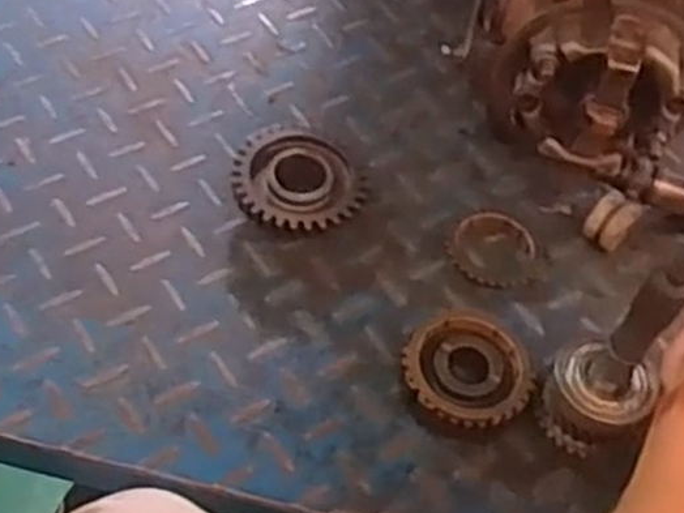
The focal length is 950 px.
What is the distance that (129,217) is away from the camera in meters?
0.568

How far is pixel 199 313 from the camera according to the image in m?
0.536

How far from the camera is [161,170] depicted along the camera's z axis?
0.598m

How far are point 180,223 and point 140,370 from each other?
0.099 metres

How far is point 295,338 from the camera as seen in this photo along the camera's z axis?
0.535 metres

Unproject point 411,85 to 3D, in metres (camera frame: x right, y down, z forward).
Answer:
(0.048, -0.117, 0.658)

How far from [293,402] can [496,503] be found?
0.383ft

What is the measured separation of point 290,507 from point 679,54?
12.83 inches

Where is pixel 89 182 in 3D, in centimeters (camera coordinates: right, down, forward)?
(-15.6, -4.6, 58.1)

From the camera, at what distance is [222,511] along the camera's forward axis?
0.460 metres

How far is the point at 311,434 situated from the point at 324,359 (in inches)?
1.81

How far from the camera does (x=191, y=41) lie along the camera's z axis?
662 millimetres

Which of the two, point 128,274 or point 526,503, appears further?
point 128,274

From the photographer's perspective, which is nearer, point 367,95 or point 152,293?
point 152,293

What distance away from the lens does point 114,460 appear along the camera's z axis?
1.598ft

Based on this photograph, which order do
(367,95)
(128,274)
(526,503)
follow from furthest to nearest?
(367,95)
(128,274)
(526,503)

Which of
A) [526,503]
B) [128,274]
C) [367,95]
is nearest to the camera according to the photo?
[526,503]

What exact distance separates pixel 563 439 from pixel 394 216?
170 millimetres

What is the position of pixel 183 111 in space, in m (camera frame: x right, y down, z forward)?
(-0.104, -0.095, 0.623)

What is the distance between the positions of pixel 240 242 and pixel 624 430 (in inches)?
9.31

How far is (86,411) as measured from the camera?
0.497m

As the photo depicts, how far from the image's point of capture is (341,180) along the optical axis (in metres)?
0.568
